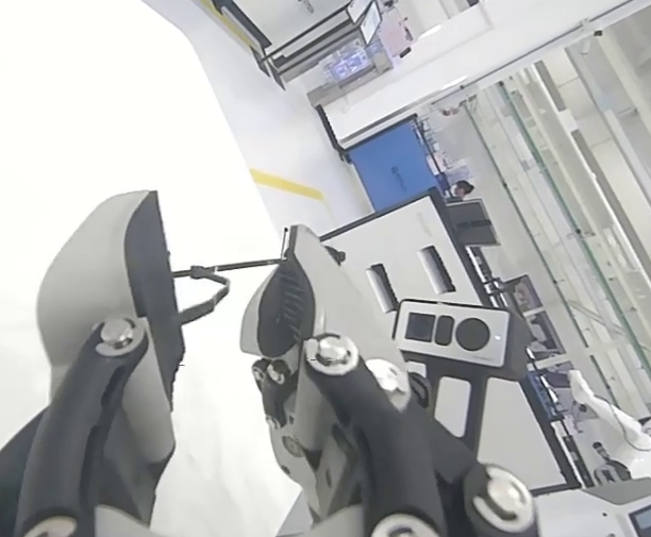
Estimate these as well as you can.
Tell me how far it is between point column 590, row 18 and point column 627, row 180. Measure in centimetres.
roughly 231.3 centimetres
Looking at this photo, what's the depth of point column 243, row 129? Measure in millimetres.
roughly 2548 millimetres
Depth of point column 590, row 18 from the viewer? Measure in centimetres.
roughly 348.0 centimetres
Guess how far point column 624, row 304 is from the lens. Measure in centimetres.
roughly 557.1 centimetres
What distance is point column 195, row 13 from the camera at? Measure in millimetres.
roughly 2564 millimetres
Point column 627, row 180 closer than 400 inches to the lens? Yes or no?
yes
